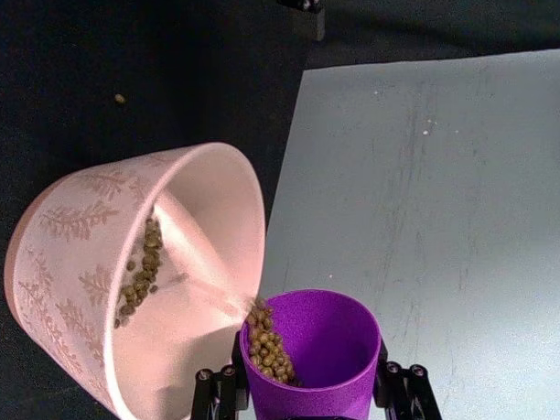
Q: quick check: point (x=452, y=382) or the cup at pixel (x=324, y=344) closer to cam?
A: cup at pixel (x=324, y=344)
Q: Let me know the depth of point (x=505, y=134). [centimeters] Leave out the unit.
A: 69.4
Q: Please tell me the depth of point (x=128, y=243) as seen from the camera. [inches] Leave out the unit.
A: 4.8
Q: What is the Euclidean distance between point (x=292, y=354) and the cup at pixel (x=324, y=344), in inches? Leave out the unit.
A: 0.6
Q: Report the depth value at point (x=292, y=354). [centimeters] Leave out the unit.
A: 16.4
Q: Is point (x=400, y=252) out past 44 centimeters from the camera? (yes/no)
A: yes
